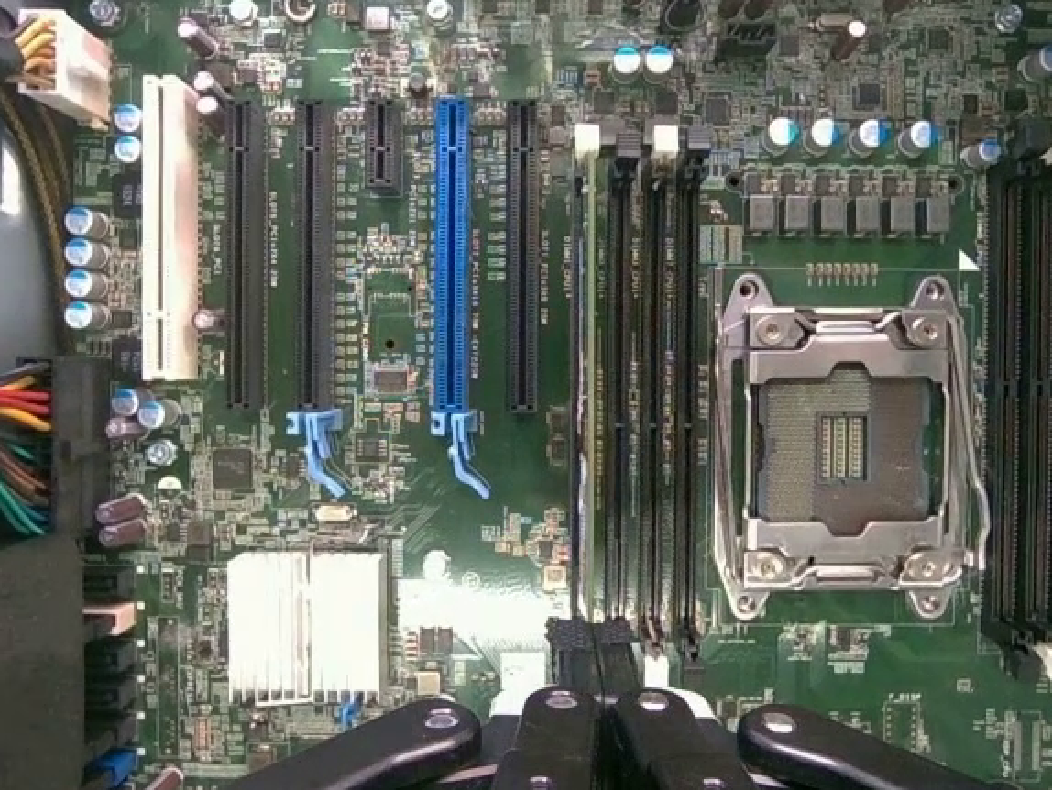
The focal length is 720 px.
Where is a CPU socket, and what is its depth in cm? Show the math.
Location: (843, 448)
Edges: (850, 308), (850, 589)
Apparent span = 589 - 308 = 281 px
True span ≈ 8.3 cm
Depth = focal length · true span / apparent span = 720 · 8.3 / 281 = 21.3 cm
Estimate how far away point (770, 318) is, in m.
0.210
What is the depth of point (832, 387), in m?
0.214
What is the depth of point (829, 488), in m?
0.215
